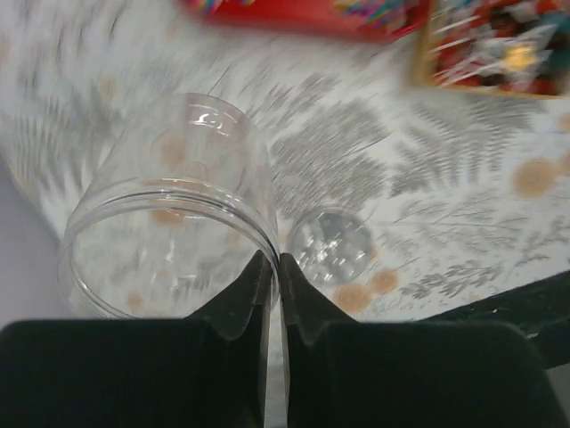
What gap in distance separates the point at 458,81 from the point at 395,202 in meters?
0.12

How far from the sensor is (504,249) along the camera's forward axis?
363 mm

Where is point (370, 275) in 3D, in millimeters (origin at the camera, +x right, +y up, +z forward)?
(100, -62, 375)

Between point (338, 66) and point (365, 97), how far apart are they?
37mm

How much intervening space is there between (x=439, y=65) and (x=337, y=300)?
0.813 ft

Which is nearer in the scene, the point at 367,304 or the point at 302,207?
the point at 302,207

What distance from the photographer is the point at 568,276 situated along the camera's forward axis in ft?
1.23

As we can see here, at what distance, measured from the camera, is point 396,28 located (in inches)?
11.11

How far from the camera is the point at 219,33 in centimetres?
30.5

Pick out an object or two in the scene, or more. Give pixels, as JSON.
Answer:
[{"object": "clear jar", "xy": [169, 223]}]

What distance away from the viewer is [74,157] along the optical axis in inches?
13.42

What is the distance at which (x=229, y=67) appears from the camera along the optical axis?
313 mm

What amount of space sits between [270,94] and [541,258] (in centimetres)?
32.9

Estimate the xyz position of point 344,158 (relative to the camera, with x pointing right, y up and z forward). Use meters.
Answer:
(0.064, 0.057, 0.337)

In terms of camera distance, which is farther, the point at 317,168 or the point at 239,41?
the point at 317,168

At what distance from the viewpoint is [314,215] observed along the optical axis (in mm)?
354

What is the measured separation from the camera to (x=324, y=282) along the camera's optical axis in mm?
378

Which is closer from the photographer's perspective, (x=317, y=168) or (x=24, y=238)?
(x=317, y=168)
